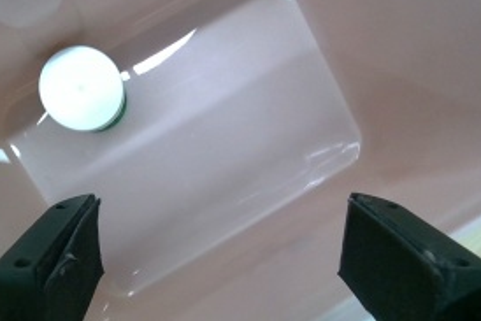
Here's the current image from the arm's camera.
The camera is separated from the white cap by 7 inches.
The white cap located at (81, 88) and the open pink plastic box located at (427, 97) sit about 7 inches from each other.
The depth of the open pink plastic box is 8 inches.
